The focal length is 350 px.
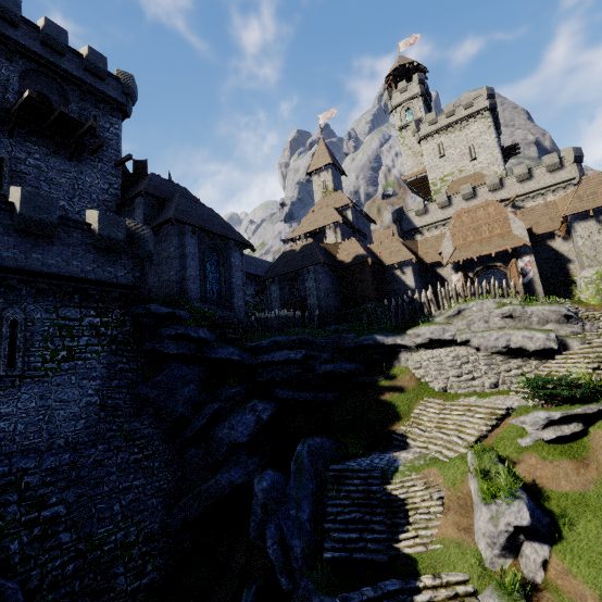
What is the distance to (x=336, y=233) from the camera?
118 feet

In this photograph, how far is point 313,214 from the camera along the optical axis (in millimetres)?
39501

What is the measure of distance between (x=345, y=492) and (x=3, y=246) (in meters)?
16.9

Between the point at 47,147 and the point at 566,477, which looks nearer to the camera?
the point at 566,477

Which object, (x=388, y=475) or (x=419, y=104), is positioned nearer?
(x=388, y=475)

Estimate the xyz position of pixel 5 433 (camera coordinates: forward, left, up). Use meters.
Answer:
(13.46, 10.92, -4.88)

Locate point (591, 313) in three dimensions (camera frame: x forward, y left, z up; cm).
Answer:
(1967, -1701, -71)

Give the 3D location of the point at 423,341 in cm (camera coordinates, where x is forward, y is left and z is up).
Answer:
(2145, -767, -252)

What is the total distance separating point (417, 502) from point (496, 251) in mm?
20936

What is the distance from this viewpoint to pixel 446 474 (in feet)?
44.0

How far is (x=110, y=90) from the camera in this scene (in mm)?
25899

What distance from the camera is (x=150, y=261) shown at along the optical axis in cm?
1982

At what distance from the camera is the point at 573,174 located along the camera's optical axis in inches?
1439

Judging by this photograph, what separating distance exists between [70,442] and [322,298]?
19.1m

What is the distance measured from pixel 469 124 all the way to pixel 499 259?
31.9m

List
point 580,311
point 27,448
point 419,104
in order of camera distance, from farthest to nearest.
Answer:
point 419,104
point 580,311
point 27,448

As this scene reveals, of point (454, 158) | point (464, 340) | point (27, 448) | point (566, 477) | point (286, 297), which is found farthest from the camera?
point (454, 158)

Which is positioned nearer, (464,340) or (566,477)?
(566,477)

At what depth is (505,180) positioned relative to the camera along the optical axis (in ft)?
132

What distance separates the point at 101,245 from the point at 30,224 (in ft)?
9.24

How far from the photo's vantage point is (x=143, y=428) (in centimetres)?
1717

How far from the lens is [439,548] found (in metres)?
11.3

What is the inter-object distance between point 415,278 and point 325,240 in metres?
10.5
